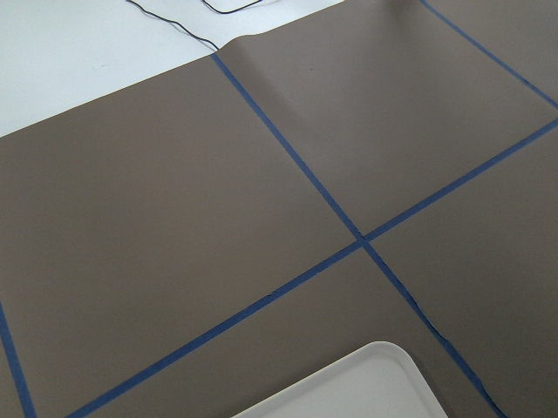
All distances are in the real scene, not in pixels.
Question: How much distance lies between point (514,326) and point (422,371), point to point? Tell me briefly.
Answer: Around 12.3 cm, point to point.

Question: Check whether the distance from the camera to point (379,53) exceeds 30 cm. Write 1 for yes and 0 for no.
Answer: 1

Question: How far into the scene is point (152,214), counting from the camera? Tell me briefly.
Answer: The depth is 51.5 cm.

